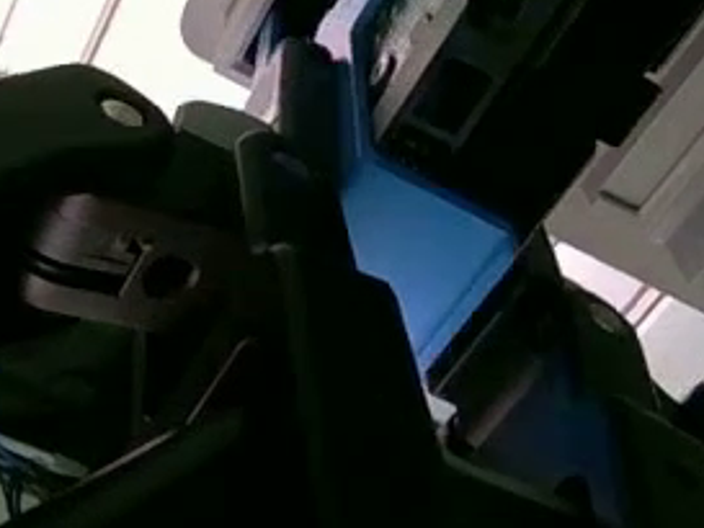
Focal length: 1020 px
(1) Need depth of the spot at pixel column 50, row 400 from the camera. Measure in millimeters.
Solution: About 1364 mm.
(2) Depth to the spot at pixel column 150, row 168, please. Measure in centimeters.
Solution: I'd say 11.0 cm.
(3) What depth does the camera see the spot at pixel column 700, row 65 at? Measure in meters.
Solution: Roughly 0.259 m from the viewpoint.
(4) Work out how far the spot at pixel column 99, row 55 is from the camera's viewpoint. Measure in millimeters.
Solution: The spot at pixel column 99, row 55 sits about 270 mm away.
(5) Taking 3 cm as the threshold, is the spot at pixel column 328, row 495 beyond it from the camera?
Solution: Yep.
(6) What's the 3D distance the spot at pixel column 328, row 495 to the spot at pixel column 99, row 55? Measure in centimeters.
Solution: I get 22.0 cm.
